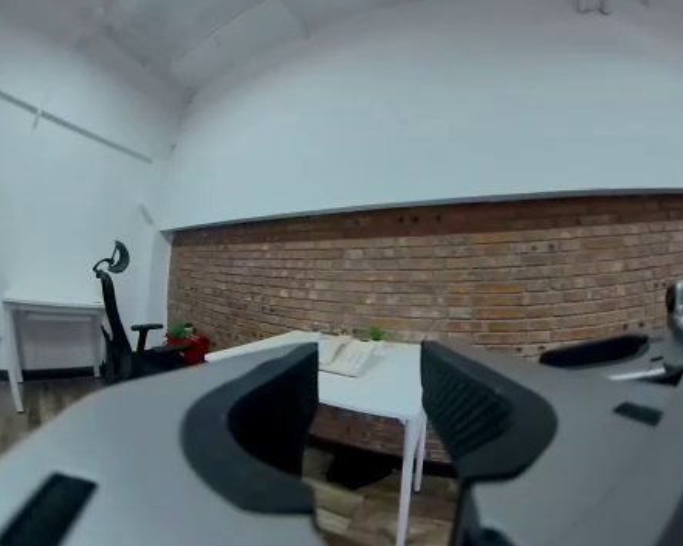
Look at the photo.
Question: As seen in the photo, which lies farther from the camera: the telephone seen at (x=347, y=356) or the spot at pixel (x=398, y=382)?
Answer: telephone seen at (x=347, y=356)

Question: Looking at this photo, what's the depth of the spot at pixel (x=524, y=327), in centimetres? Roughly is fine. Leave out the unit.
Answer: 86

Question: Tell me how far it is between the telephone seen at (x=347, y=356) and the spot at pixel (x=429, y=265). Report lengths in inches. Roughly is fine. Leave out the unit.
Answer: 22

